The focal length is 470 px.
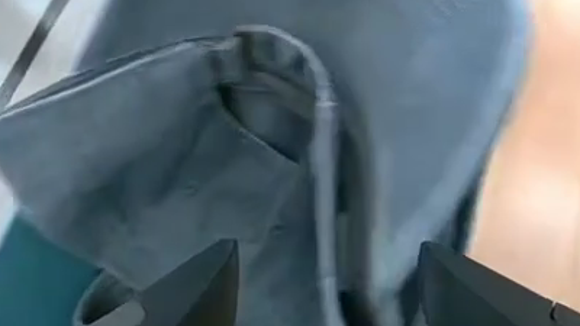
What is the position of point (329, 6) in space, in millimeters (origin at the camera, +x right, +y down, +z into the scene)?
(17, -68, 208)

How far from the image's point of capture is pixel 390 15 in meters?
0.197

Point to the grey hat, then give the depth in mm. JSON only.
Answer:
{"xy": [261, 167], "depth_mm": 236}

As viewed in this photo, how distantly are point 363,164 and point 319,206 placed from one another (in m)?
0.025

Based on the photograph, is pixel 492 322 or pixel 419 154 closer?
pixel 492 322

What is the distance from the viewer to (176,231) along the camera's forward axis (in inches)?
9.75

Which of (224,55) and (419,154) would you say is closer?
(419,154)

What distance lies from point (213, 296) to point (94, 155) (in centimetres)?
14.6

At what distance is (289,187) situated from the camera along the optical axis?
0.234 metres

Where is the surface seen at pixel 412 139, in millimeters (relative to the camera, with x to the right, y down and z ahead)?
(47, -9, 180)

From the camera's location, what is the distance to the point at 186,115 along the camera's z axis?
0.709 feet

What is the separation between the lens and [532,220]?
26.7 cm

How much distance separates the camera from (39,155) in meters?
0.194

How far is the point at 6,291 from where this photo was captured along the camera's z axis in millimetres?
200

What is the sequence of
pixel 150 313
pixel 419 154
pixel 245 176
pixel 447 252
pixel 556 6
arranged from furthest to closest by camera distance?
pixel 556 6
pixel 245 176
pixel 419 154
pixel 447 252
pixel 150 313

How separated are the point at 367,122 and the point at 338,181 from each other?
0.089 ft

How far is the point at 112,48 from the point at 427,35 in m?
0.133

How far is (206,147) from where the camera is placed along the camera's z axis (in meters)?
0.235
